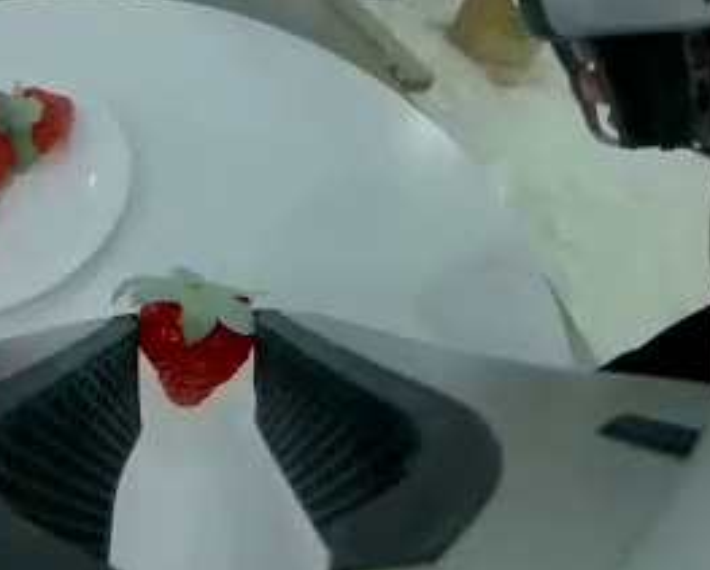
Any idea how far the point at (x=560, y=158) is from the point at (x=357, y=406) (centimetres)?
Straight line: 307.2 cm.

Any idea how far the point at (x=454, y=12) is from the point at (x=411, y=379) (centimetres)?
Straight line: 426.5 cm.

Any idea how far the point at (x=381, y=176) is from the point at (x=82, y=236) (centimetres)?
Straight line: 18.3 cm.

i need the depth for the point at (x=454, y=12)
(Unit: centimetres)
Somewhere near 343.0 cm.

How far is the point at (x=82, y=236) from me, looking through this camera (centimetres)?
Around 14.8 cm.

